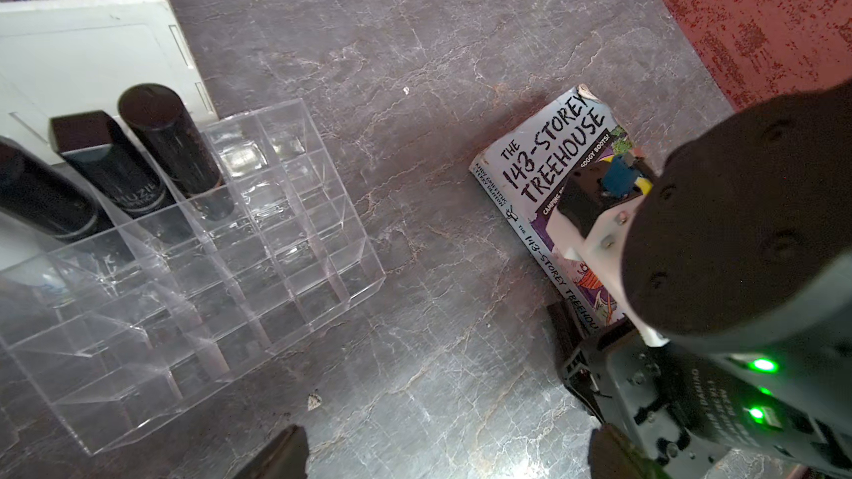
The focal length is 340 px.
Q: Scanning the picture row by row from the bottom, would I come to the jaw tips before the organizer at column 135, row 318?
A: yes
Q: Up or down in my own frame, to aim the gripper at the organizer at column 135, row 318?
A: down
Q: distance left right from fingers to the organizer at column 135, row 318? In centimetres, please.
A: 17.4 centimetres left
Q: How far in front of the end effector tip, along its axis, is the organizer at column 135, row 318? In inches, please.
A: about 3.5 inches
